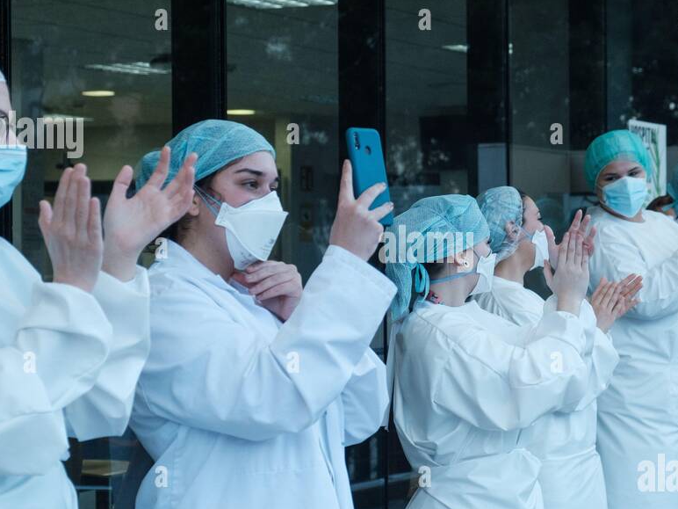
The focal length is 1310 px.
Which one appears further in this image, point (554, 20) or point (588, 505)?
point (554, 20)

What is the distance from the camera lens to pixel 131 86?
3.81m

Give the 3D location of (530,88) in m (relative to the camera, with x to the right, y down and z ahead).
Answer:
(0.81, -0.70, 5.50)

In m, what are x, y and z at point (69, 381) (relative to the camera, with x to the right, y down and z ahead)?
(-0.37, 0.18, 1.84)

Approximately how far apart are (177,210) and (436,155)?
9.83ft

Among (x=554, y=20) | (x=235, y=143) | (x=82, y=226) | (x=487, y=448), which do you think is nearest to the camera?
(x=82, y=226)

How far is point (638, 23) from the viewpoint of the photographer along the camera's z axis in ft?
20.5

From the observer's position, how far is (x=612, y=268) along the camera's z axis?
4263mm

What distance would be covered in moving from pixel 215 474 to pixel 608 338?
1560mm

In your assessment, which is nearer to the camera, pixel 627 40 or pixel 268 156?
pixel 268 156

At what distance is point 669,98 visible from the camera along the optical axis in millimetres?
6394

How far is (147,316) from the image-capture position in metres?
1.98

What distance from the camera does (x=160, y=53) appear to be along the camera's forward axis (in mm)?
3920

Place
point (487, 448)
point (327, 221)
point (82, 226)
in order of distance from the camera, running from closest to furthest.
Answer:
point (82, 226), point (487, 448), point (327, 221)

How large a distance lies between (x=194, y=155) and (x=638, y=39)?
4.66 meters

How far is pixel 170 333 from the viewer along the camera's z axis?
2220 mm

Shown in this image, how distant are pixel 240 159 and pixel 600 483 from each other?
5.29ft

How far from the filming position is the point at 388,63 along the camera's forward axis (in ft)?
15.6

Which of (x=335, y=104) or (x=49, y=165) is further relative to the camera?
(x=335, y=104)

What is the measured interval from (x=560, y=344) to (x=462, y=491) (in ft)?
1.35

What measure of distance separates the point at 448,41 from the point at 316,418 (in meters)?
3.10

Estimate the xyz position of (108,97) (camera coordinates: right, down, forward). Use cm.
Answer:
(-64, -44, 373)

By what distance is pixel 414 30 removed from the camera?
488 cm
